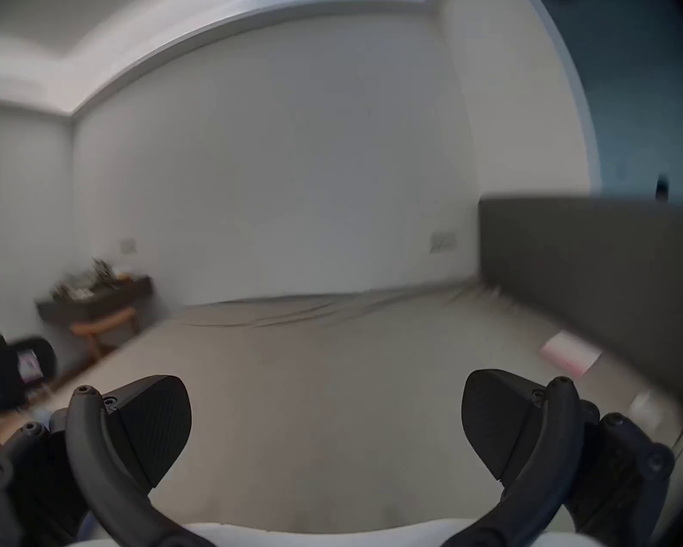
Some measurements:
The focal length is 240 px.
What's the camera's distance to the point at (230, 397) in inches? Digits only.
24.7
Tell me how much more distant the point at (246, 282) is than the point at (377, 136). I need it in inches. Digits only.
7.5
Quick check: how far is the point at (400, 48) from the point at (359, 82) in inches? Digits only.
16.2
If I drew a straight line from the point at (229, 262) to the point at (230, 397), how long would it be in inches? Digits only.
38.5
Estimate the camera's range to the point at (400, 48). I need it in inches. Digits only.
43.3
